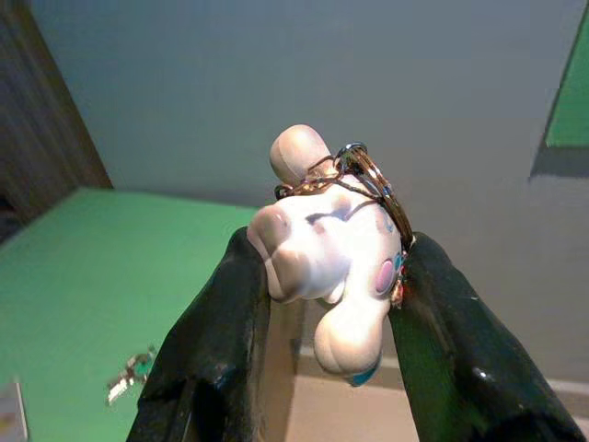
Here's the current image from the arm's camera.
Which lies at the greater depth: pixel [468, 24] or pixel [402, 269]? pixel [468, 24]
In this image, which is closer: pixel [75, 309] or the white figurine charm at [318, 248]? white figurine charm at [318, 248]
Identify the one closer to the camera: pixel [562, 69] or pixel [11, 163]. pixel [562, 69]
